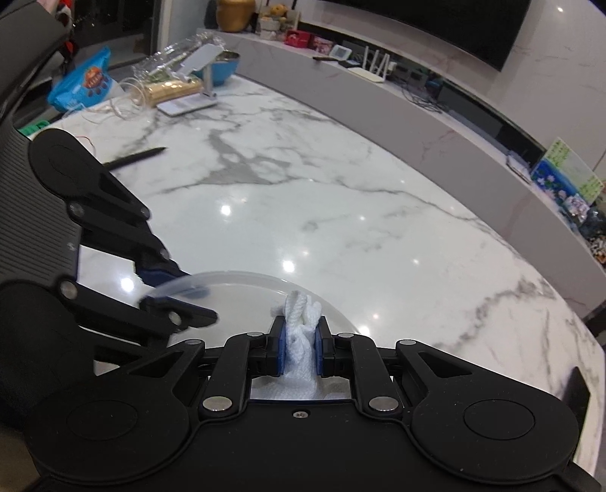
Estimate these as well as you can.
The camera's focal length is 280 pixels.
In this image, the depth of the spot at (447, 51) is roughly 40 inches.
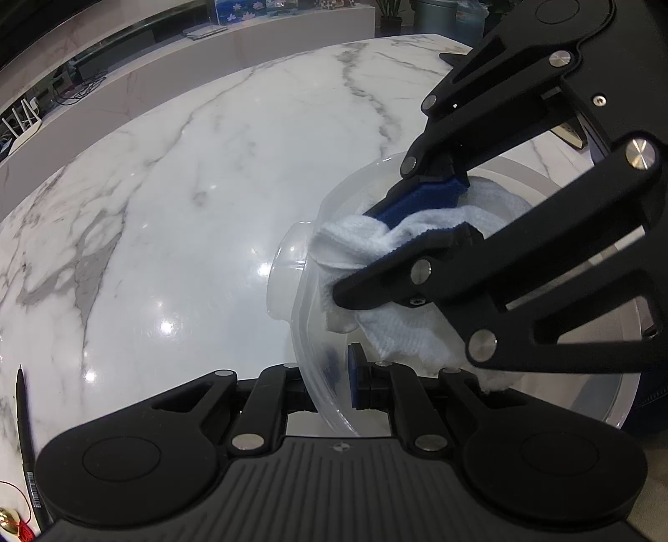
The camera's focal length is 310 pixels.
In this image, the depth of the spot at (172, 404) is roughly 3 inches.
